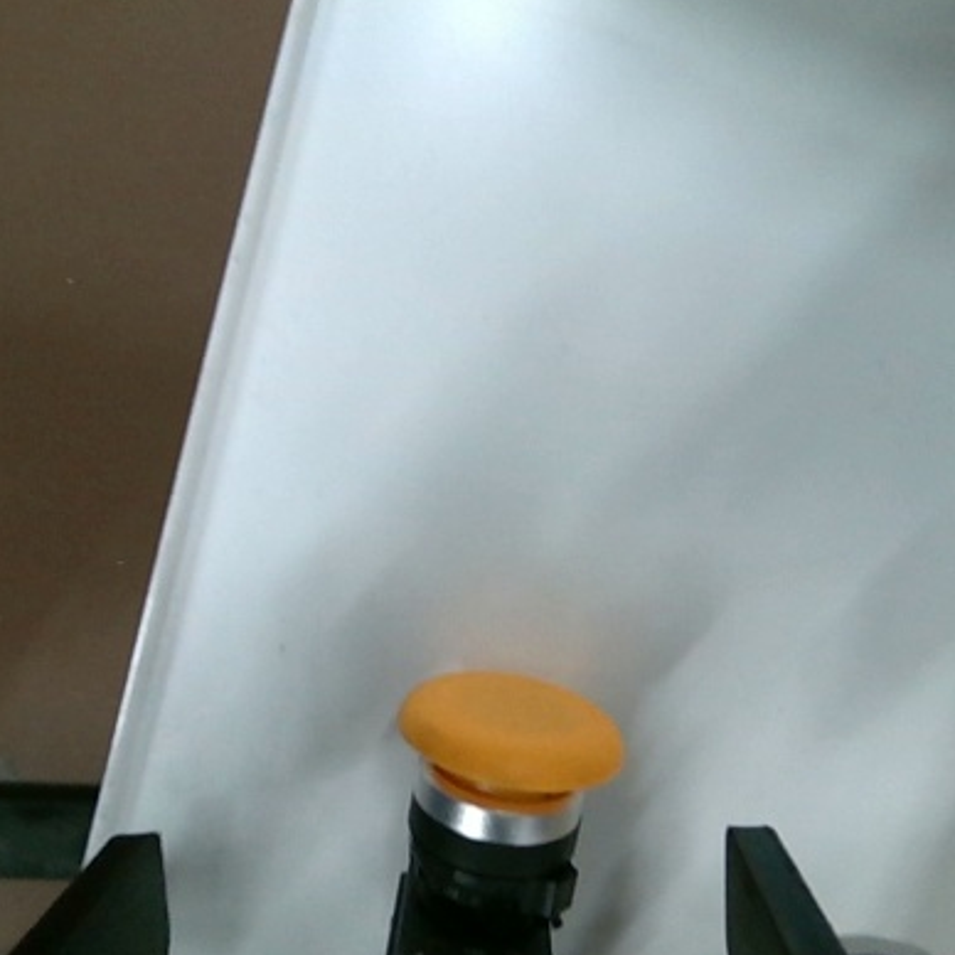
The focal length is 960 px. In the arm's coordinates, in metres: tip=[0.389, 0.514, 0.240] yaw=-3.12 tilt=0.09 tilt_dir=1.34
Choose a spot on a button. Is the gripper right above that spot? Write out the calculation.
Button: at (503, 754)
Where the gripper would land: (445, 842)
Offset right in the picture ≈ 0.010 m
Offset up in the picture ≈ 0.016 m
Picture right, in the arm's axes = (cos(yaw), sin(yaw)) = (cos(-3.12), sin(-3.12)) = (-1.000, -0.022)
Picture up, in the arm's axes = (-sin(yaw), cos(yaw)) = (0.022, -1.000)
Move = offset right × picture right + offset up × picture up = 0.010 × (-1.000, -0.022) + 0.016 × (0.022, -1.000) = (-0.010, -0.016) m
New position = tip + move = (0.389, 0.514) + (-0.010, -0.016) = (0.379, 0.498) m
Length of the move = √((-0.010)² + (-0.016)²) = 0.019 m
Lined up (within 0.02 m)? 0.019 < 0.02, so yes
